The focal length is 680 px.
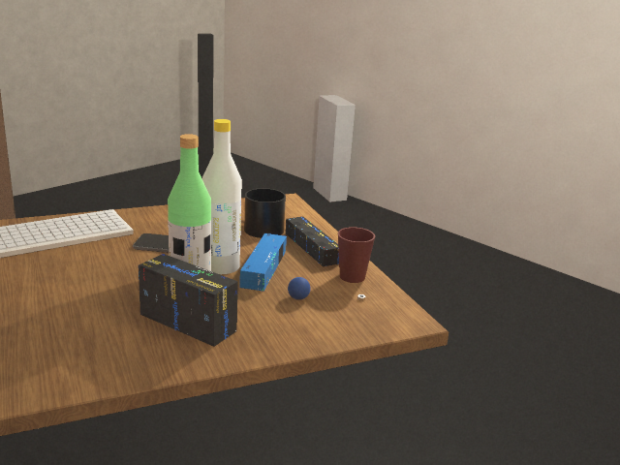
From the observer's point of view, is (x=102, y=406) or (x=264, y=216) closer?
(x=102, y=406)

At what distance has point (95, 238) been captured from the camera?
1.460 m

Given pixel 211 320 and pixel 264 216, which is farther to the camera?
pixel 264 216

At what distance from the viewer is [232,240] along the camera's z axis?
1.338m

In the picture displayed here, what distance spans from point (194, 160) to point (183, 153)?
0.069ft

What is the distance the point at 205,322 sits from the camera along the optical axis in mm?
1112

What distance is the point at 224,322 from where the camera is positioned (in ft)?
3.695

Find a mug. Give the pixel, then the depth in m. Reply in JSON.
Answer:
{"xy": [264, 213], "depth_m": 1.507}

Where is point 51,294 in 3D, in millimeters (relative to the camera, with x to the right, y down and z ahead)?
(-470, 112, 1248)

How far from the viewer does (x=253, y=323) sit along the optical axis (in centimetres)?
119.7

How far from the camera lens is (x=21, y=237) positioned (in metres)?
1.421

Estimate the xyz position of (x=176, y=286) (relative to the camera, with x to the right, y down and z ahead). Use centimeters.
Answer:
(-21.9, 8.8, 112.4)

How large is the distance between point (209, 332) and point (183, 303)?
0.066 metres

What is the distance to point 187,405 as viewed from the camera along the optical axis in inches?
93.75

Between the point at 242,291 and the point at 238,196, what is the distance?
0.182 m

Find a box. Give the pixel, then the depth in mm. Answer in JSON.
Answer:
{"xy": [188, 298], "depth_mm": 1118}

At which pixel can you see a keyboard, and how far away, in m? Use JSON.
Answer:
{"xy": [49, 233], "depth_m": 1.444}

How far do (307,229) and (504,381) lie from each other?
147.6 cm

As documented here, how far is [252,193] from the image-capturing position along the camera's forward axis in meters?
1.568

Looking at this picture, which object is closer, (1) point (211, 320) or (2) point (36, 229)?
(1) point (211, 320)
